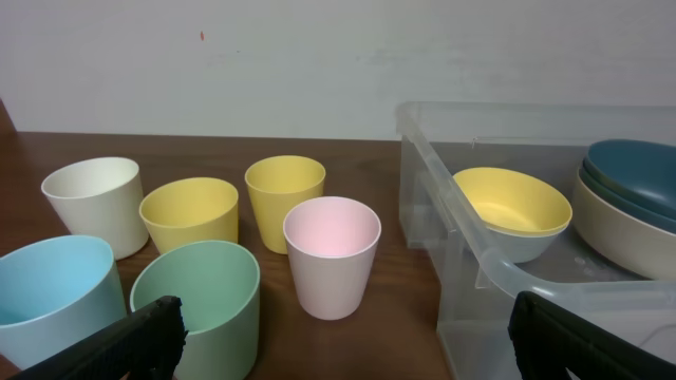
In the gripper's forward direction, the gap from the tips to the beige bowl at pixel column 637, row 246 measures 0.181m.
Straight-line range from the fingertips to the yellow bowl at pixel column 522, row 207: 0.347m.
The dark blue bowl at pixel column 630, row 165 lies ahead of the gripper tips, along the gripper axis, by 0.237m.
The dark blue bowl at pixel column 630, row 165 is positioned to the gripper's right.
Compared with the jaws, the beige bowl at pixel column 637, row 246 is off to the right.
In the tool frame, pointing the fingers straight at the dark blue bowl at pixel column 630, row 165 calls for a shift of 0.282m to the right and 0.050m down.
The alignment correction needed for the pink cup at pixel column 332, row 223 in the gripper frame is 0.007m to the left and 0.087m down.
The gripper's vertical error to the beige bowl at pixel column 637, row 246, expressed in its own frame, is 0.106m down.
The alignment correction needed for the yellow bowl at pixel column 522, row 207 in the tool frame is 0.201m to the right and 0.110m down.
